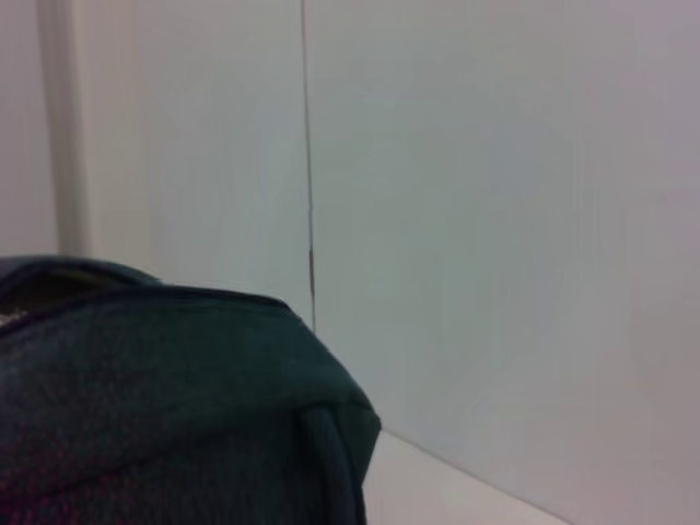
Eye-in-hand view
the spot at pixel <431, 109> distance from lens: 455 millimetres
the spot at pixel <483, 127> vs the spot at pixel <650, 308> farther: the spot at pixel <483, 127>
farther object (the spot at pixel <434, 184> | the spot at pixel <585, 289>): the spot at pixel <434, 184>
